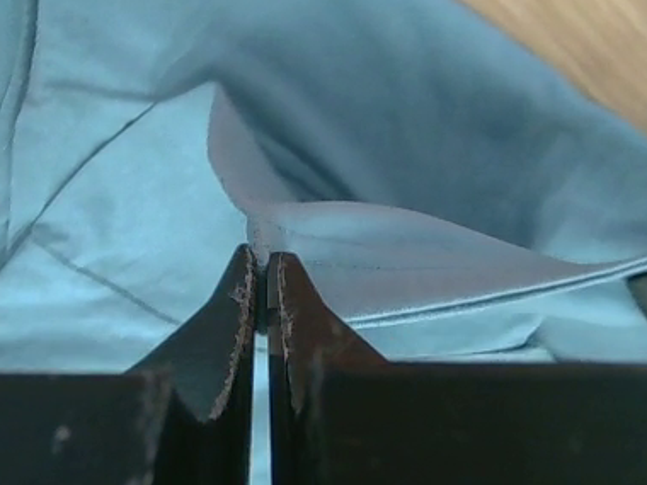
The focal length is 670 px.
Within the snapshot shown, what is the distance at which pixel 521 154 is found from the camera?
0.303 metres

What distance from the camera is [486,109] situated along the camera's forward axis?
0.934 feet

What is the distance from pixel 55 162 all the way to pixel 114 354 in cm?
8.5

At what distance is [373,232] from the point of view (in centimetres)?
23.9

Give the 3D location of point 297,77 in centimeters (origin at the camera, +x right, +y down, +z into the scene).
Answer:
(-1.0, -6.3, 25.1)

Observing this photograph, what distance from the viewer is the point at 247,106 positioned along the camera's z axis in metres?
0.250

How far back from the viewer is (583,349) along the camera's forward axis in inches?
13.23

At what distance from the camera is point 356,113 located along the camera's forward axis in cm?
26.6

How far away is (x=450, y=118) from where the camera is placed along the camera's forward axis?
0.281 m

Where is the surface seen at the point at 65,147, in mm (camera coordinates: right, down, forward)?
(-94, -34, 235)

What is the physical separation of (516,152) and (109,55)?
0.180 m

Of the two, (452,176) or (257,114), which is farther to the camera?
(452,176)

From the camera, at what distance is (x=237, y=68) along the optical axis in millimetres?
242

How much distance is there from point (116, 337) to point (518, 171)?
19.0cm

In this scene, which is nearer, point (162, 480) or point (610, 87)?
point (162, 480)

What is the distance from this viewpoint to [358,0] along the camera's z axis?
0.244m

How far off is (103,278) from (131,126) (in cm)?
6.2

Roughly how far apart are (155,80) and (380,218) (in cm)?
9.4

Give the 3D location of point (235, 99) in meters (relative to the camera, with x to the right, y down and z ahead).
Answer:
(-0.033, -0.054, 0.247)

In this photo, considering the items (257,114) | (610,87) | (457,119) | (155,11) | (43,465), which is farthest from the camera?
(610,87)

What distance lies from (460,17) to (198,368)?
0.218 m

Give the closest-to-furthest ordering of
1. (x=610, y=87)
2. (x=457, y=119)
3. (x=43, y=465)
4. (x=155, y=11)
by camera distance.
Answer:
1. (x=43, y=465)
2. (x=155, y=11)
3. (x=457, y=119)
4. (x=610, y=87)

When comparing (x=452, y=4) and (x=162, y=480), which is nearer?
(x=162, y=480)
